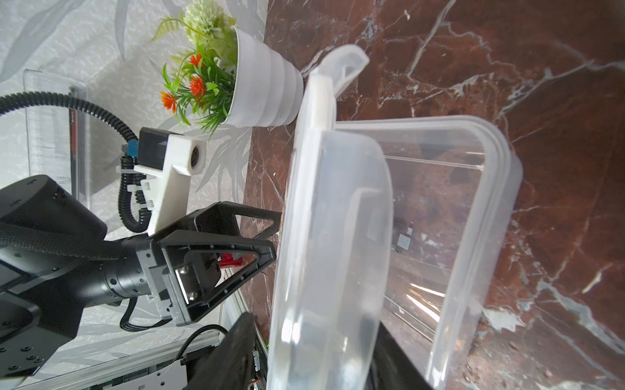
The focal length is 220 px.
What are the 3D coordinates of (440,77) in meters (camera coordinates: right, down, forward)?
(0.117, -0.096, 0.189)

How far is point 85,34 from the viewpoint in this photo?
423 mm

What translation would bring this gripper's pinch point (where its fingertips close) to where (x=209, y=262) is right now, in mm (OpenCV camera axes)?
(-81, 1, 89)

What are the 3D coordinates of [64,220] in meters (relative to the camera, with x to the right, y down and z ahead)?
(-0.187, 0.018, 0.171)

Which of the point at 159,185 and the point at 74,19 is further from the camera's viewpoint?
the point at 74,19

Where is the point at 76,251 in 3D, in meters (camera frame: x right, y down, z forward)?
(-0.181, 0.041, 0.174)

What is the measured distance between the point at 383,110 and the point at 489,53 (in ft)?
0.301

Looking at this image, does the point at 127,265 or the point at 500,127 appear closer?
the point at 500,127

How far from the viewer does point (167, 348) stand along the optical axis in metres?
0.714

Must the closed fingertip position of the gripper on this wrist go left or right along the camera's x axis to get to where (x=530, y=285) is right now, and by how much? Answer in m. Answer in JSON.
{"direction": "right", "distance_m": 0.145}

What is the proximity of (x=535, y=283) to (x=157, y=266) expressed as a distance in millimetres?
261

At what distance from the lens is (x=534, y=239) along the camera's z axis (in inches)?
5.52

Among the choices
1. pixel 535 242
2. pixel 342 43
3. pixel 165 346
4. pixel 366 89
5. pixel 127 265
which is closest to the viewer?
pixel 535 242

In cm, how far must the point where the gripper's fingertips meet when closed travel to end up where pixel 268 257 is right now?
8.9

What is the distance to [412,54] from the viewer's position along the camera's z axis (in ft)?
0.690

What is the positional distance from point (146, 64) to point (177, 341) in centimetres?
77.3

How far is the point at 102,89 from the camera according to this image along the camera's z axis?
1.506 feet

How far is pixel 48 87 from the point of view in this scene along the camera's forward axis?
353 millimetres

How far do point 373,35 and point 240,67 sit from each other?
0.546 ft

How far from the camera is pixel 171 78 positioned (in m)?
0.307

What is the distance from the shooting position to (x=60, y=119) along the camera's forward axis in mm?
363

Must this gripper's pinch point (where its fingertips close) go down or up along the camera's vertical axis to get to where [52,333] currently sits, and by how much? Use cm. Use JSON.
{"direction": "down", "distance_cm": 5.7}

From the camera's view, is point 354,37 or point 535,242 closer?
point 535,242

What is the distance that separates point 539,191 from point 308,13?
0.381 meters

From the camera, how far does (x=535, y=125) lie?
0.141 m

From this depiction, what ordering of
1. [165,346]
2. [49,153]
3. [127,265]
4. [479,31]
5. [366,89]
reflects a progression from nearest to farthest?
[479,31], [127,265], [366,89], [49,153], [165,346]

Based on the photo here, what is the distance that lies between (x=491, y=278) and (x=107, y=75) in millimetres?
686
